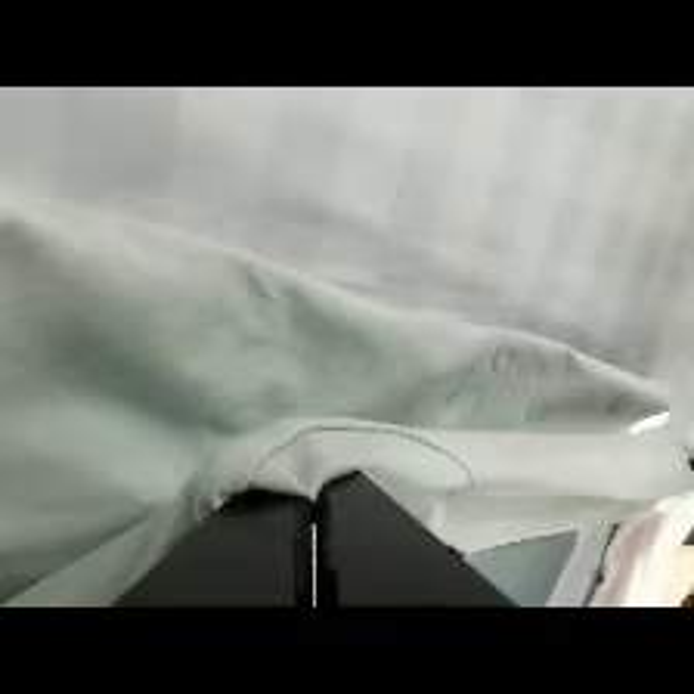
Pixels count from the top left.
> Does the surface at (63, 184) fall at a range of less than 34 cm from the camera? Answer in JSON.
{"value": true}
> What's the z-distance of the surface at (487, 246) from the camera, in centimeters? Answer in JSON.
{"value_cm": 40.2}
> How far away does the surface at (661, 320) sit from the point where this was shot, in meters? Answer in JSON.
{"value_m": 0.636}
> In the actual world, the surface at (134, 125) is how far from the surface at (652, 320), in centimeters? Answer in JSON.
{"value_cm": 51.4}
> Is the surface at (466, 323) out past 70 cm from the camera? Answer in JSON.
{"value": false}
